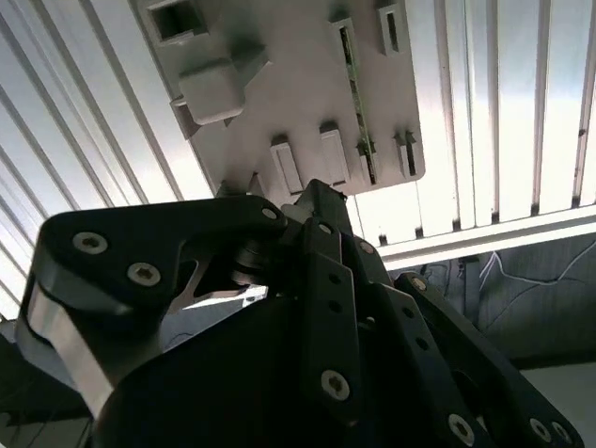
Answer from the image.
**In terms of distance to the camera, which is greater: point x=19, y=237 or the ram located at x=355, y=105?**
Point x=19, y=237

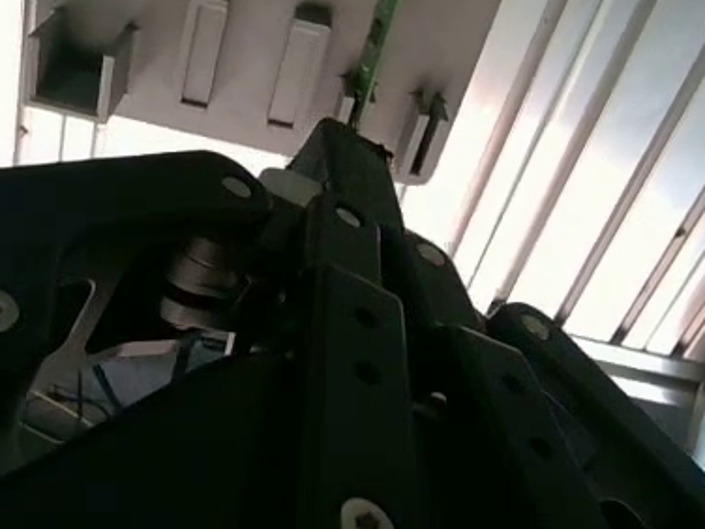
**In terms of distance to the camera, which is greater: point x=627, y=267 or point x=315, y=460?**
Point x=627, y=267

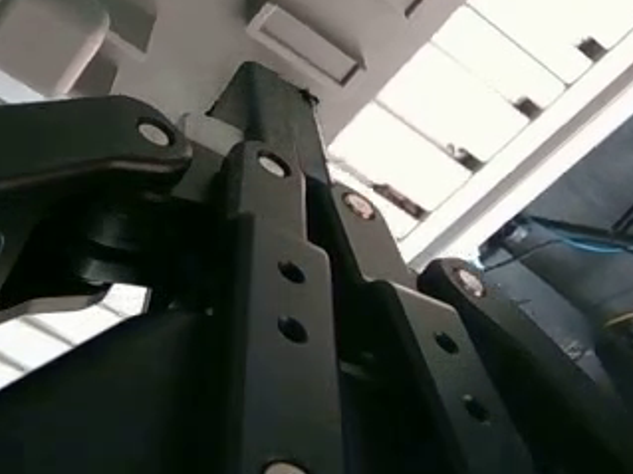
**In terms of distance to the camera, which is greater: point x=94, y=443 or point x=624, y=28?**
Point x=624, y=28

